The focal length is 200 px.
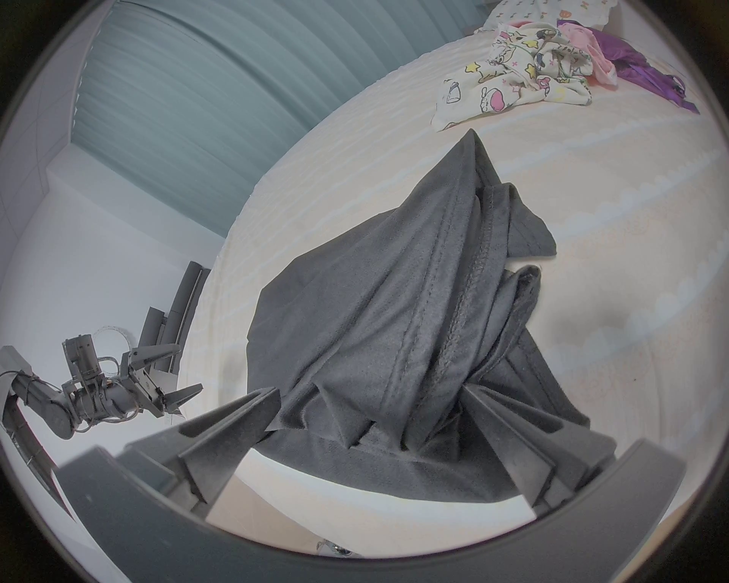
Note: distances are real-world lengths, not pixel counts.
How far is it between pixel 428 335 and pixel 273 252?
35.3cm

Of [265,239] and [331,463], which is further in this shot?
[265,239]

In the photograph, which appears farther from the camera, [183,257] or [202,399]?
[183,257]

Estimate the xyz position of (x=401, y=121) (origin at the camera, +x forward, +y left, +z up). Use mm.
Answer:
(289, -68, 314)

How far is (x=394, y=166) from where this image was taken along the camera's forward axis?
0.23 metres

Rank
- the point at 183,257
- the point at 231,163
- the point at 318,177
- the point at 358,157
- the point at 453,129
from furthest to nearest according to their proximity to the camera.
the point at 183,257
the point at 231,163
the point at 318,177
the point at 358,157
the point at 453,129

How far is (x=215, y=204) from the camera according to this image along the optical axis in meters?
1.66

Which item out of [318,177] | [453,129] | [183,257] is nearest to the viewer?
[453,129]

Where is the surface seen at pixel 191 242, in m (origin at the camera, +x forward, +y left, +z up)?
(1.737, 1.932, 0.559)

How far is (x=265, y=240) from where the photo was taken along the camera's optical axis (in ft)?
1.40

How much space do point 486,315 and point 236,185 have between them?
2.18m

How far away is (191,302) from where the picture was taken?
168.1 cm

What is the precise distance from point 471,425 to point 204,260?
8.537 ft

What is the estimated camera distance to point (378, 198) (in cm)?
22.3

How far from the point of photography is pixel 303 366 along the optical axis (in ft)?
0.50

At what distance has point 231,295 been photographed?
0.44 metres

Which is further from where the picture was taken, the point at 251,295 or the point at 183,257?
the point at 183,257

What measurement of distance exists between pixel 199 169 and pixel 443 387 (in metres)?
2.28

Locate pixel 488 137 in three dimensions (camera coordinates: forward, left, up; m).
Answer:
(0.156, -0.134, 0.167)

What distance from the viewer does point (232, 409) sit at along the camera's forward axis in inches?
2.42

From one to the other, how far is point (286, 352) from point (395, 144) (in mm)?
321

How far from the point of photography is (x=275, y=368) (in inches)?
7.21

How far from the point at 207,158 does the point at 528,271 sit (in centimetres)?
218.7
